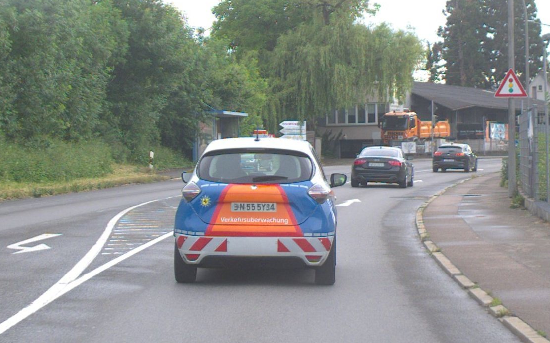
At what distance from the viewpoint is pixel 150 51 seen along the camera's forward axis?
7420 centimetres

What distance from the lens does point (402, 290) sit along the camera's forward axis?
685 inches

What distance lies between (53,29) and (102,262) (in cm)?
3514

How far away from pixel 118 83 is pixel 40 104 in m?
13.4

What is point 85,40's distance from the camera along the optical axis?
5830cm

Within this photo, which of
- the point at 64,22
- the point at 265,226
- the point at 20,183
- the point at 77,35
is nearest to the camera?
the point at 265,226

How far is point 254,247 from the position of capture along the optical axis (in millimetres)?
16887

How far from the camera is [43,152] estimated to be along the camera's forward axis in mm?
53506

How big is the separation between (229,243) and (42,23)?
39.0 metres

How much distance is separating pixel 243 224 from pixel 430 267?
413cm

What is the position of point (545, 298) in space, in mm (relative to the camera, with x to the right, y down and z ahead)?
(2555, 1188, 16139)

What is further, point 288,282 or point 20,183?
point 20,183

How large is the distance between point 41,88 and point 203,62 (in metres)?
19.5

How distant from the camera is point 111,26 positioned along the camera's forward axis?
69.9 metres

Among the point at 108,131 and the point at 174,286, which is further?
the point at 108,131

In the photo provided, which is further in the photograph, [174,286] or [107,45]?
[107,45]

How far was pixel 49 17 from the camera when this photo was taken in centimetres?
4975

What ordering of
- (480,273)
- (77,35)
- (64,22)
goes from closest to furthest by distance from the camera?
(480,273) → (64,22) → (77,35)

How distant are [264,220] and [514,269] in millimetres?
3976

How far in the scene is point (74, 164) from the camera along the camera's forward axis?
2162 inches

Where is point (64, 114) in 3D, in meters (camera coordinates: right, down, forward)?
(-7.02, -1.89, 56.76)

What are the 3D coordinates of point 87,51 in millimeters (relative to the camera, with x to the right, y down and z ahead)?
(-6433, -4100, 58342)

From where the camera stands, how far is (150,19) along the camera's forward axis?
74.6 meters
